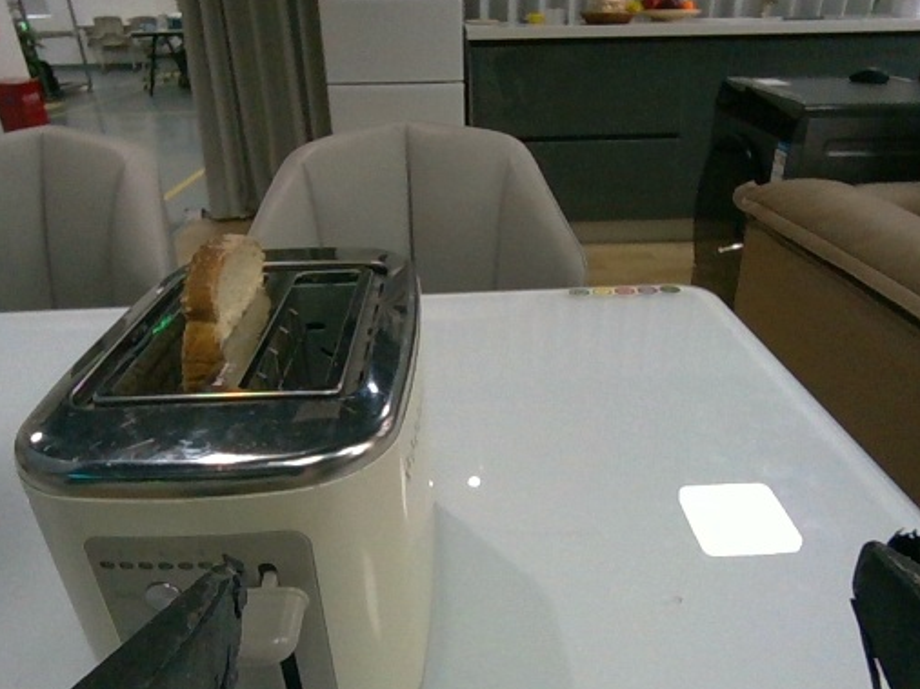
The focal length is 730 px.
How far in front of the tool tip does the toaster sit along the gripper's axis, ignoring sideways offset, in centimetres? Round it. Say it as you would aloud.
Thirteen centimetres.
Suppose you drive the end effector forward by 50 centimetres. Would you still come up short of the bread?
No.
Is the toaster further left than the gripper is?
Yes.
right shift needed to reach the bread?
No.
